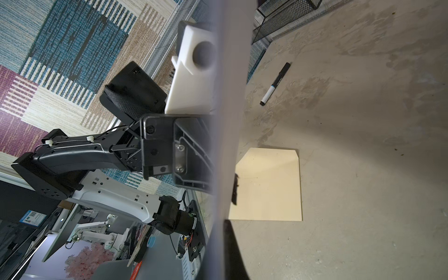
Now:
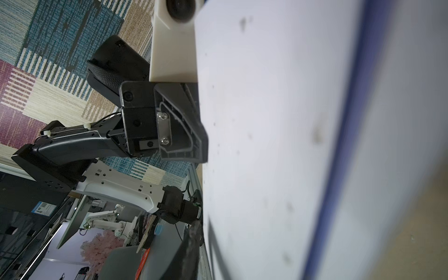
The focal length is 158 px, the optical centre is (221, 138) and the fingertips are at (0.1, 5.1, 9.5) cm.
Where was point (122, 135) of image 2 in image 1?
[125, 152]
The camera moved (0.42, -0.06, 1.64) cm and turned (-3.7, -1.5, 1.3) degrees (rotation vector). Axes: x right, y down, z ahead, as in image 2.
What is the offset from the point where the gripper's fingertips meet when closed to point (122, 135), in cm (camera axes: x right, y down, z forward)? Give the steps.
In image 1: (125, 152)
Lens distortion: small
With the camera's turn undone = (125, 152) rotated by (3.7, 1.5, -1.3) degrees = (131, 144)
Shift in x = 131 − 122 = 9 px, too small to triangulate
Estimated depth ≈ 25.2 cm
Right of the camera = (x − centre x) × depth / focal length = (122 − 221) × 25.2 / 158 = -15.8 cm
Down from the camera = (y − centre y) × depth / focal length = (135 − 138) × 25.2 / 158 = -0.5 cm
From the fingertips = (right, down, depth) − fingertips = (-15.8, -0.5, 25.2) − (0.1, 5.1, 9.5) = (-15.9, -5.6, 15.7) cm
Between the fingers? no
